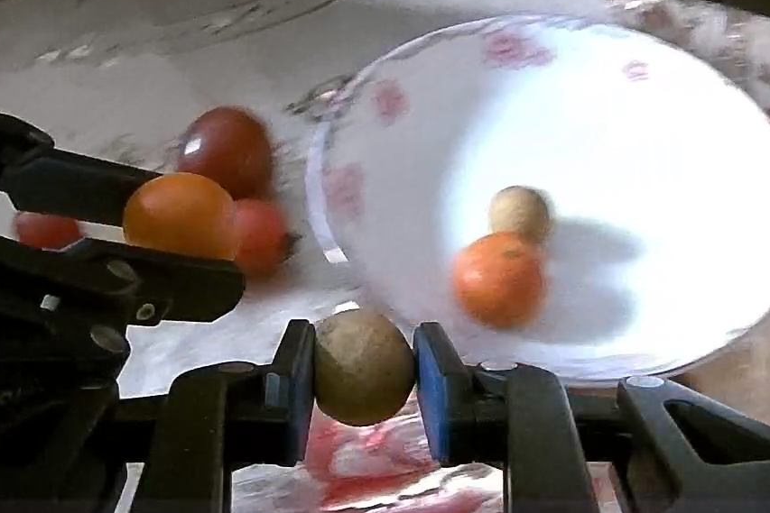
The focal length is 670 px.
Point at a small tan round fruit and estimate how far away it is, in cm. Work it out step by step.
Location: (364, 356)
Opposite edges: (365, 310), (365, 425)
Span in the image = 425 - 310 = 115 px
Physical span ≈ 2.3 cm
Distance = focal length * physical span / span in the image = 670 * 2.3 / 115 = 13.4 cm
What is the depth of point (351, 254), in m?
0.204
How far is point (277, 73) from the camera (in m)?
0.318
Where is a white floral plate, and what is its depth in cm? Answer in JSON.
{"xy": [670, 180], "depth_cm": 24.0}
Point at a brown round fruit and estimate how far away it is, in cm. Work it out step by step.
Location: (228, 144)
Opposite edges: (188, 128), (272, 170)
Span in the image = sqrt((272 - 188)^2 + (170 - 128)^2) = 94 px
Physical span ≈ 3.5 cm
Distance = focal length * physical span / span in the image = 670 * 3.5 / 94 = 24.9 cm
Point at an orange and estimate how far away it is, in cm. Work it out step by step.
Location: (499, 282)
Opposite edges: (495, 233), (502, 328)
Span in the image = sqrt((502 - 495)^2 + (328 - 233)^2) = 95 px
Physical span ≈ 2.9 cm
Distance = focal length * physical span / span in the image = 670 * 2.9 / 95 = 20.5 cm
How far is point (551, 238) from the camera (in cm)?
23.2
